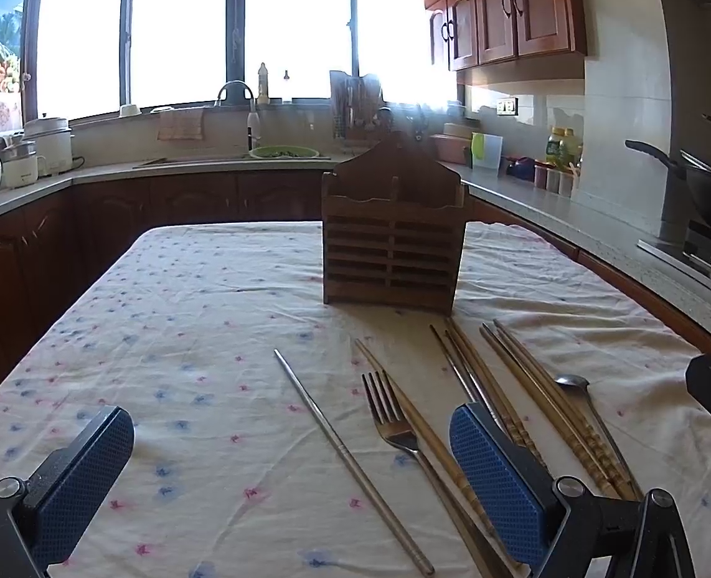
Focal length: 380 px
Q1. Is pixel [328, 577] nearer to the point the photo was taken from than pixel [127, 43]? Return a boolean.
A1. True

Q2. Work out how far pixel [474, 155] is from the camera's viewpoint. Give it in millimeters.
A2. ~1352 millimeters

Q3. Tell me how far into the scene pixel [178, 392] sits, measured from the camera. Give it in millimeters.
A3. ~254 millimeters

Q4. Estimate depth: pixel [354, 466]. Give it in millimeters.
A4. ~211 millimeters

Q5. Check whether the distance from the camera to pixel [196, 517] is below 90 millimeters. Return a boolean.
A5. False

